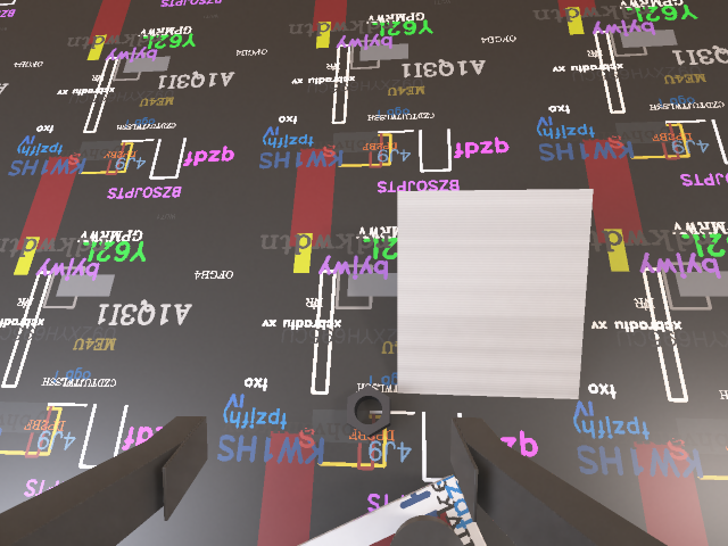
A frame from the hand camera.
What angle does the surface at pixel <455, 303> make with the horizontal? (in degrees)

34 deg

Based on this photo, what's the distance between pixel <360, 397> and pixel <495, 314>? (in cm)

7 cm

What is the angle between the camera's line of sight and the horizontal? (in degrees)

66 deg

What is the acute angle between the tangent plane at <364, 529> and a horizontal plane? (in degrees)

0 deg

